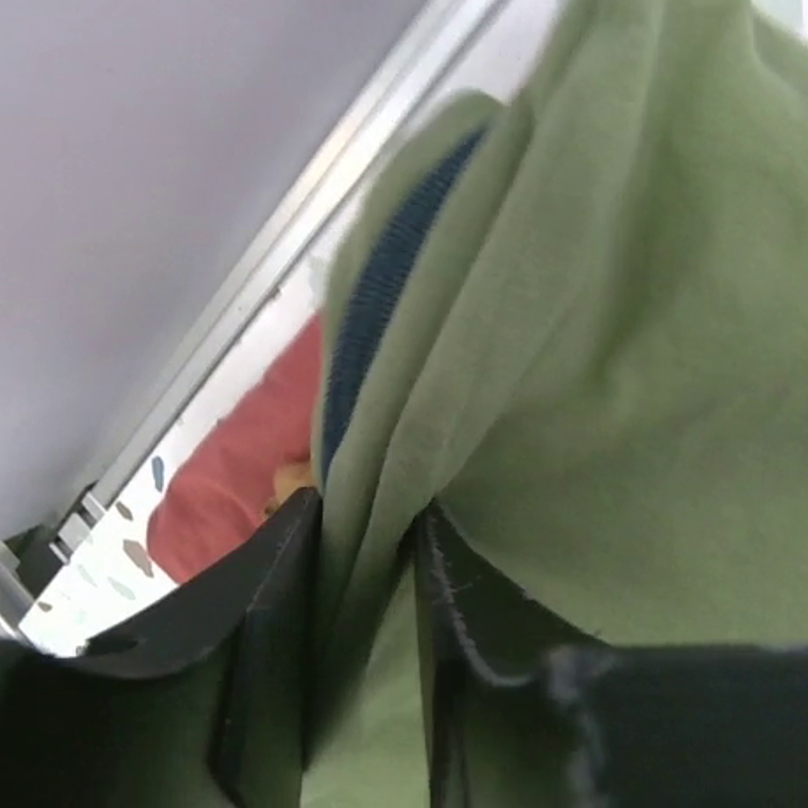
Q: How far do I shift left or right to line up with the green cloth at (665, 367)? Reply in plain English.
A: For the fingers to line up with the green cloth at (665, 367), the hand should shift 65 millimetres to the right.
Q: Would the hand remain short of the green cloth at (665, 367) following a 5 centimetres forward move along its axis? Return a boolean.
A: False
